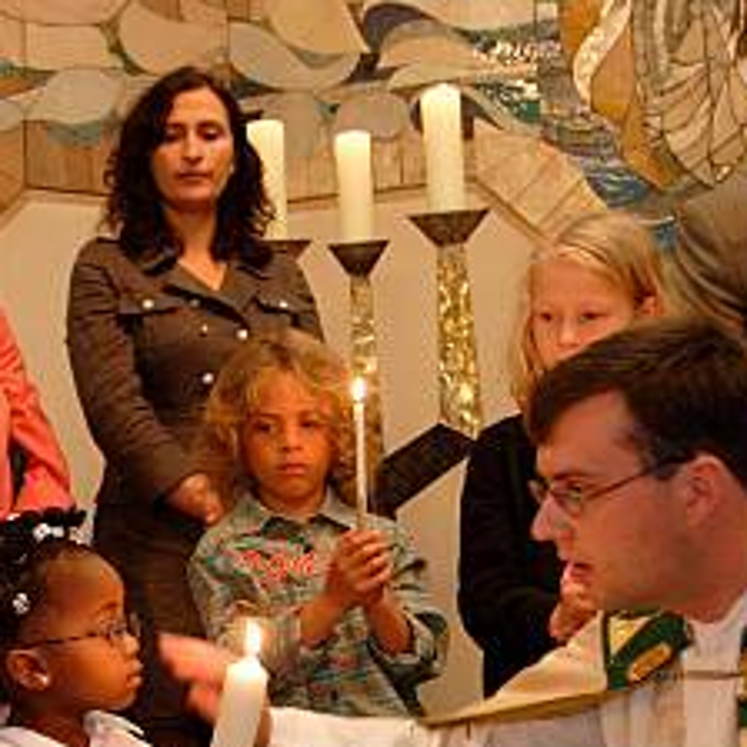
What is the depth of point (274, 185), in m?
5.176
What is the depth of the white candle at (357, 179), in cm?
497.3
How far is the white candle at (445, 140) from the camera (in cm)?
480.3
